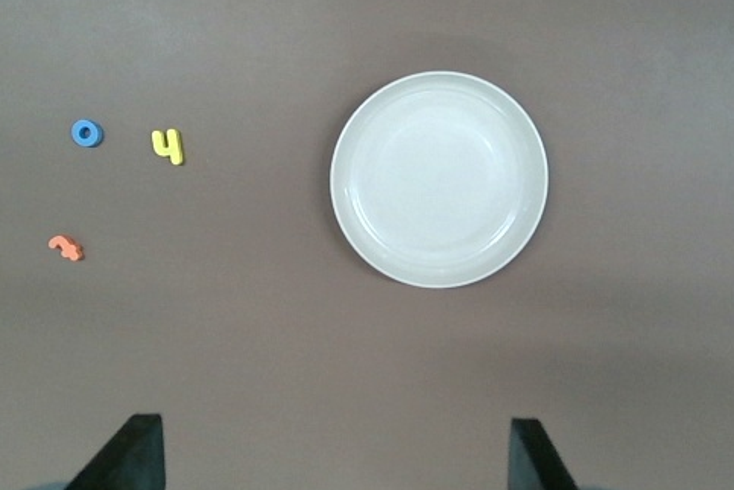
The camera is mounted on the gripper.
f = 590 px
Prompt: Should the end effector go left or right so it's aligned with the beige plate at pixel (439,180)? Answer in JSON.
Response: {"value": "right"}

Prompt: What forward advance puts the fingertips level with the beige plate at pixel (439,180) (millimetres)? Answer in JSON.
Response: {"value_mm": 401}

